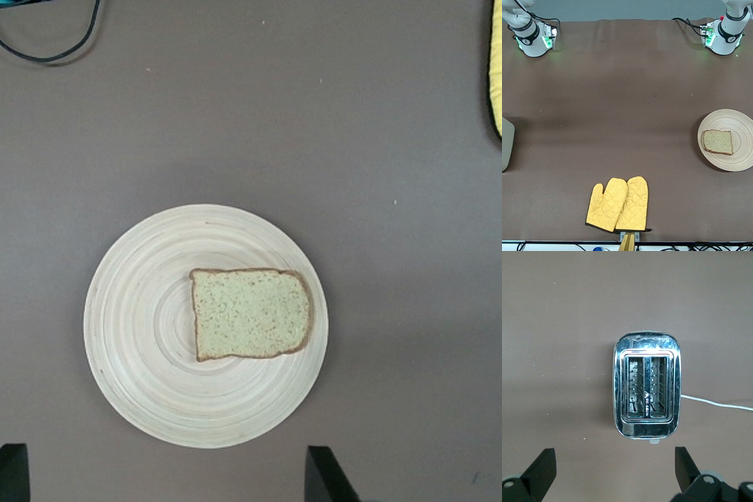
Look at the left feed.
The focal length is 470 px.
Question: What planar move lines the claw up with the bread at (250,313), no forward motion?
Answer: Right by 8 centimetres; up by 0 centimetres

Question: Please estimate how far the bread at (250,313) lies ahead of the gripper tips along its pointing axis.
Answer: 42 centimetres

